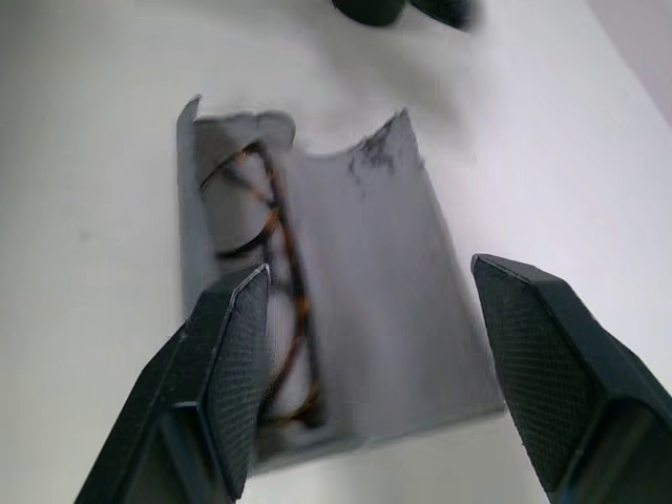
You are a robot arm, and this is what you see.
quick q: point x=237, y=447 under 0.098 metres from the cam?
yep
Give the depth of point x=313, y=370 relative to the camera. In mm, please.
169 millimetres
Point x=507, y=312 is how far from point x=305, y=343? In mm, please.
106 millimetres
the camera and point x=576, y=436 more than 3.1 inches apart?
nope
